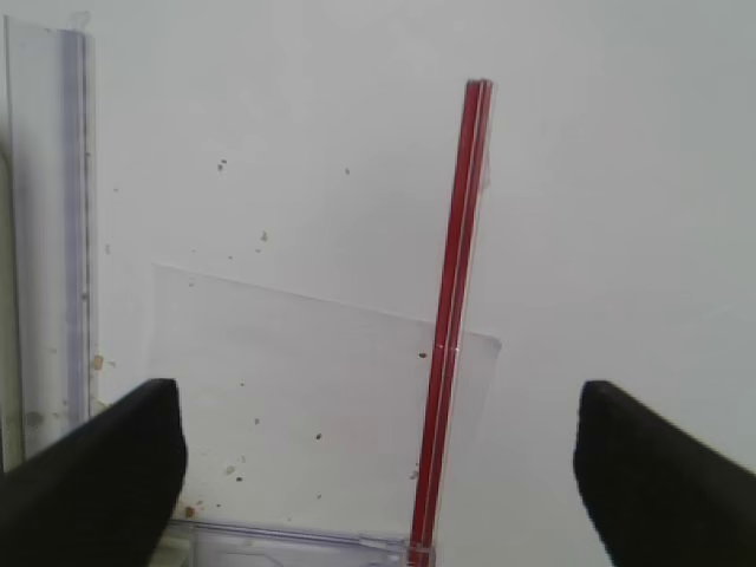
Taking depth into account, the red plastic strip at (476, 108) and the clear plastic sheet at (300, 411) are 15.6 centimetres apart.
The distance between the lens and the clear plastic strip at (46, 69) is 23.8 centimetres.
